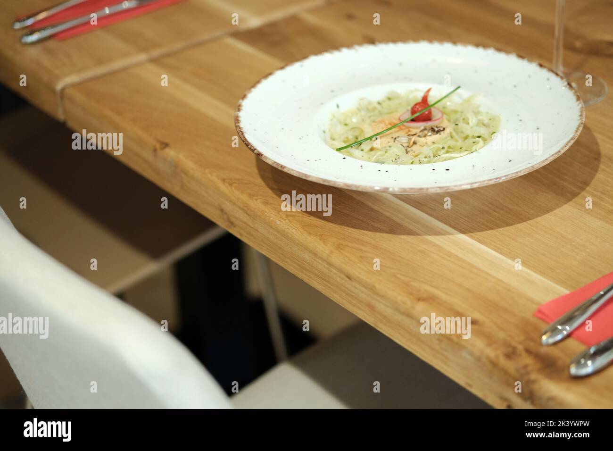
> Estimate the actual length of the sliced red onion.
[A] 2.5 centimetres
[B] 5.1 centimetres
[C] 3.6 centimetres
C
> Report the longest visible dimension of the green chive garnish at pixel (399, 122).
[A] 2.3 centimetres
[B] 11.0 centimetres
[C] 1.1 centimetres
[D] 5.0 centimetres
B
> Please tell me the depth of the green chive garnish at pixel (399, 122) as seen from the camera.
[A] 128.2 centimetres
[B] 183.9 centimetres
[C] 89.4 centimetres
C
